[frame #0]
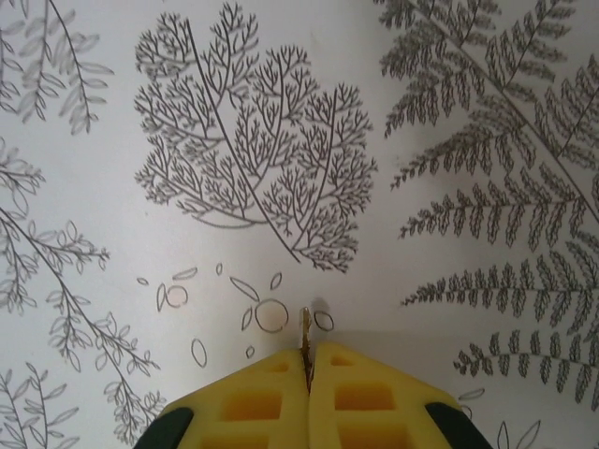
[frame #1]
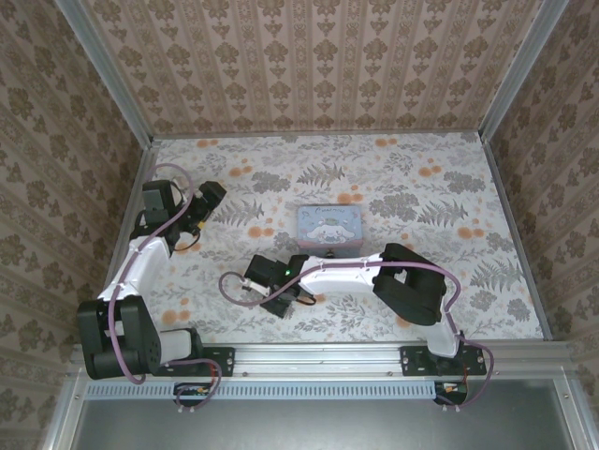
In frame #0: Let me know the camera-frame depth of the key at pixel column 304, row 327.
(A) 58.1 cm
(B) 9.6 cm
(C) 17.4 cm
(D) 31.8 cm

B

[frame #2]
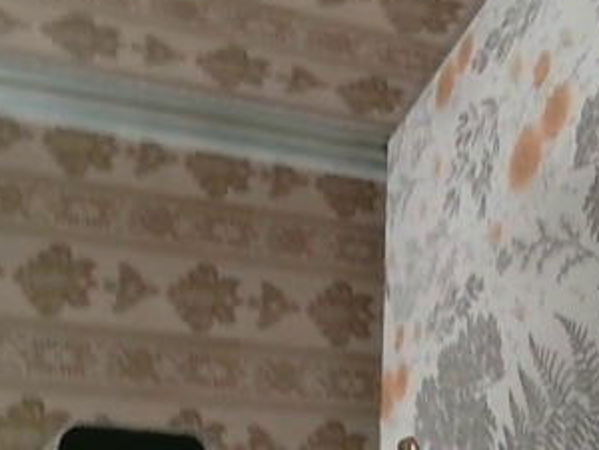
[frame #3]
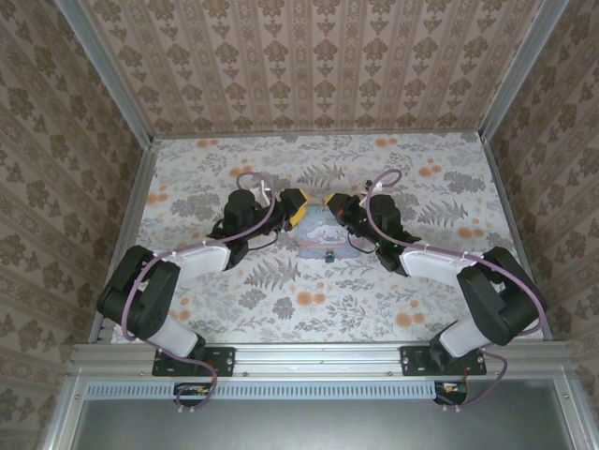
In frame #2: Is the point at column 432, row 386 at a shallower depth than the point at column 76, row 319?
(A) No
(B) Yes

B

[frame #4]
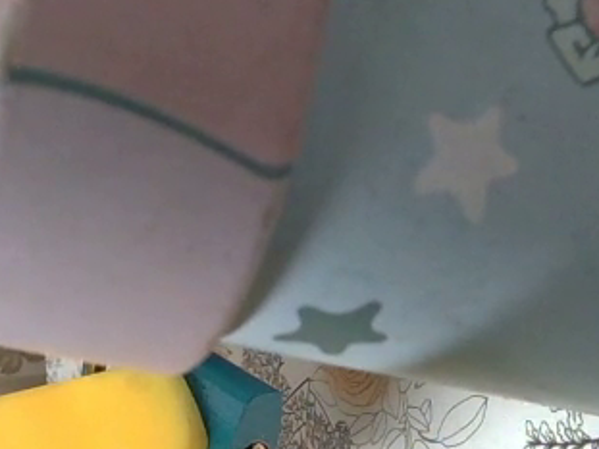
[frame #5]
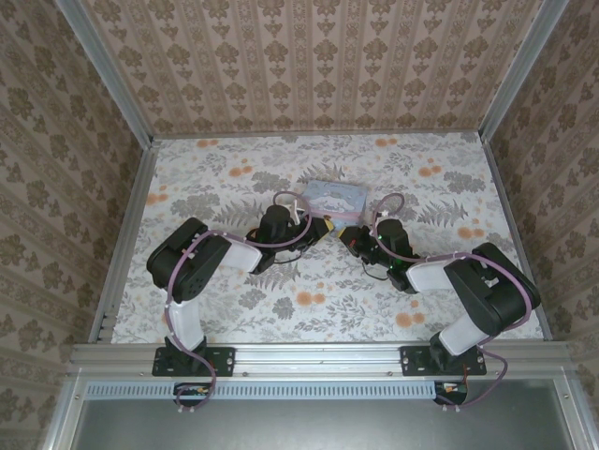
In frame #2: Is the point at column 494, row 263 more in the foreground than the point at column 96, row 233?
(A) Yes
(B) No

A

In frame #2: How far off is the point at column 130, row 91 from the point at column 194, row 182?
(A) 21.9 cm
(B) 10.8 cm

B

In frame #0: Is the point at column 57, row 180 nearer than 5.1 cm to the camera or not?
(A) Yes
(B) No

B

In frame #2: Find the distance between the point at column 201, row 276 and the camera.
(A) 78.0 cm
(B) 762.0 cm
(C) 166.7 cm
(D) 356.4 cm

A

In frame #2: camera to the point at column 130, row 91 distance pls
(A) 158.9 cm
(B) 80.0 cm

B

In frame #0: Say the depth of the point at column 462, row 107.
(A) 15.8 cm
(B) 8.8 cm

B

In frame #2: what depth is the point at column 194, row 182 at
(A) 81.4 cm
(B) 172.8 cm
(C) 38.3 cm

A

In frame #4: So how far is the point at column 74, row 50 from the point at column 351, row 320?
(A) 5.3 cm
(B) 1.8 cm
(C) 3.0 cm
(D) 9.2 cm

C

